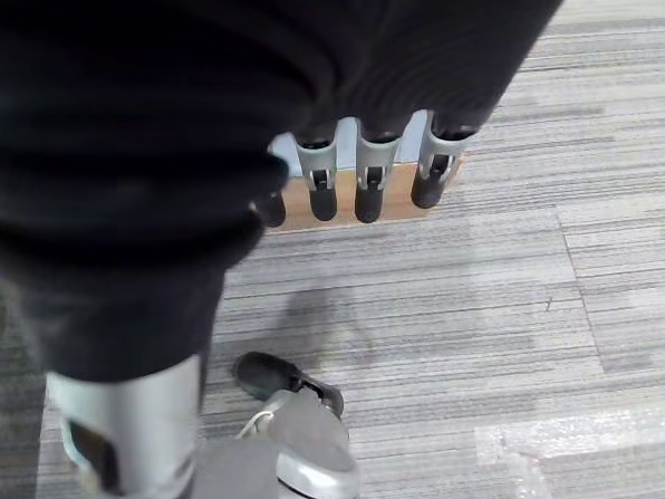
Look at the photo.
The photo places the surface at (555,88) at a depth of 27.2 inches.
Between the surface at (511,164) and the surface at (195,410), the nearer to the camera turns out to be the surface at (195,410).
The estimated depth of the surface at (540,67) from the camera is 27.8 inches.
The offset in depth of the surface at (350,77) relative to the surface at (285,57) is 0.8 inches.
